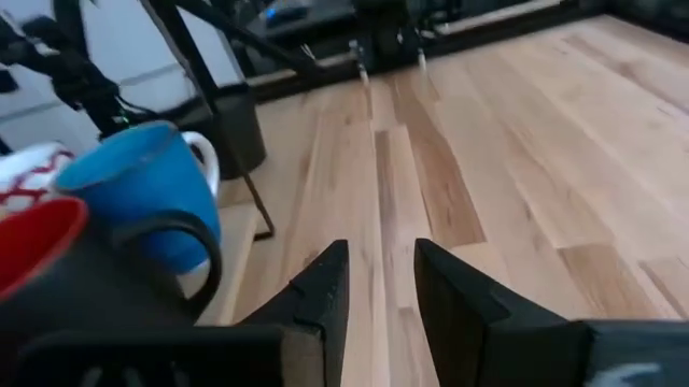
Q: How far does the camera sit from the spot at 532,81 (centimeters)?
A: 47.7 centimeters
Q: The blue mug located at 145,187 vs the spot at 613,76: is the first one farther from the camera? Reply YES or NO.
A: NO
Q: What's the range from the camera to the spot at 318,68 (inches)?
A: 26.3 inches
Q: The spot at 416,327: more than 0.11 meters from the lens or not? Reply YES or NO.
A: YES
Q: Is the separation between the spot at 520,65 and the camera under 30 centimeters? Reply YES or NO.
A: NO
